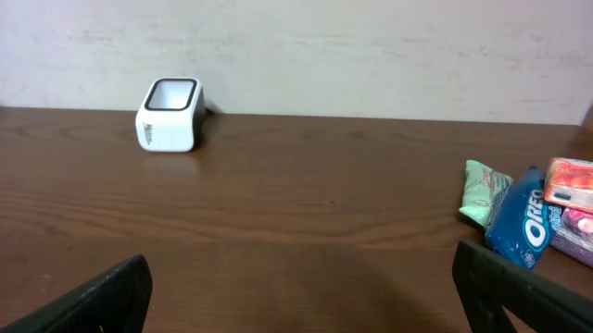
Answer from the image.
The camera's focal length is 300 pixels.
Operator: hmm, the pink package @ [571, 241]... left of my hand or right?
(a) right
(b) left
Robot: a
Operator: from the fingertips, is the blue Oreo pack under 20 inches away
(a) No
(b) Yes
Robot: b
Operator: How far must the jaws travel forward to reach the level of the pink package @ [571, 241]?
(a) 7 inches
(b) 14 inches
Robot: a
Operator: Does the green packet appear on the right-hand side relative to the gripper?
(a) Yes
(b) No
Robot: a
Operator: The green packet is how far from the camera?
(a) 15 inches
(b) 9 inches
Robot: a
